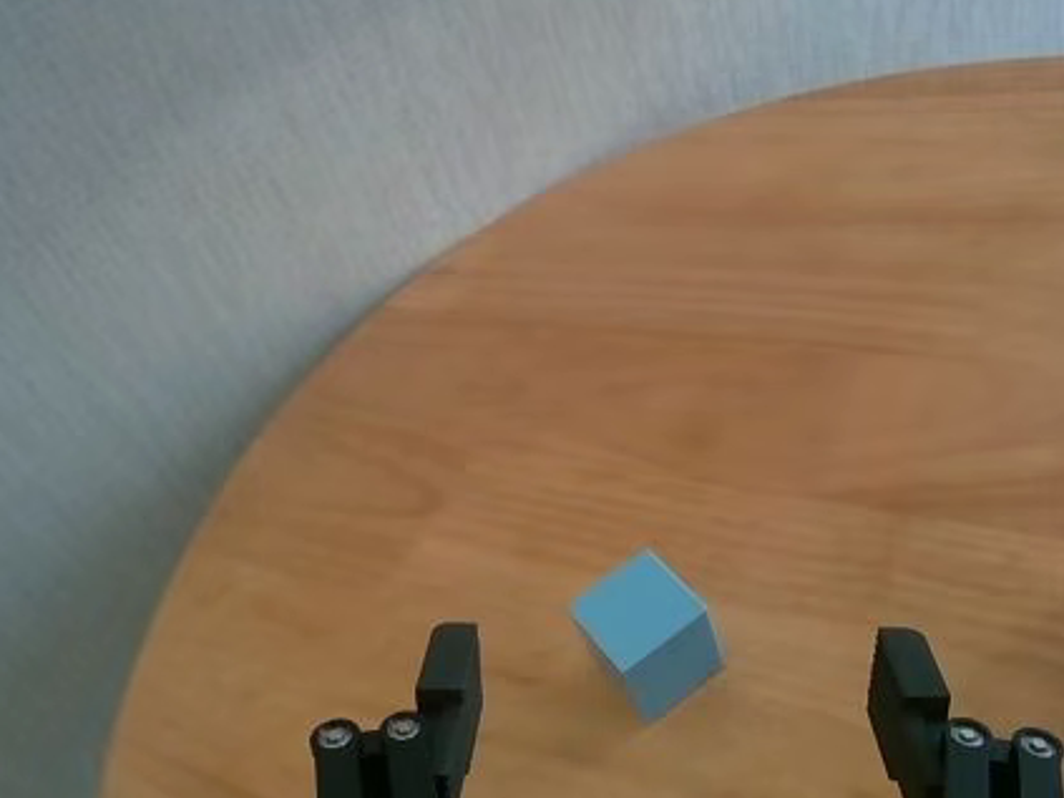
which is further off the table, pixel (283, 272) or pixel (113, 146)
pixel (113, 146)
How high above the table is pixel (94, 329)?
5.8 cm
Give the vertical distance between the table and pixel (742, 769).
0.0 cm
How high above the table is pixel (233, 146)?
9.8 cm
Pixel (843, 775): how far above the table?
0.0 cm
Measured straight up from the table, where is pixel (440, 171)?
3.9 cm
